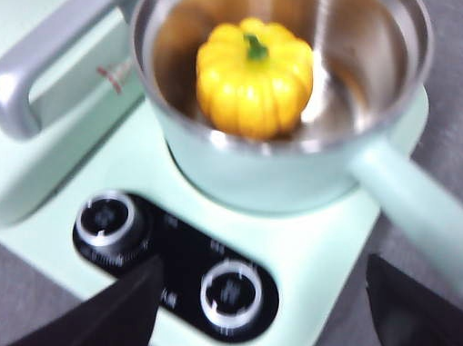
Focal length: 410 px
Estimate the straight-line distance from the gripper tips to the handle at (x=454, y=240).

10.3 cm

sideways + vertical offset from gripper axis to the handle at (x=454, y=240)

8.4 cm to the right, 2.2 cm down

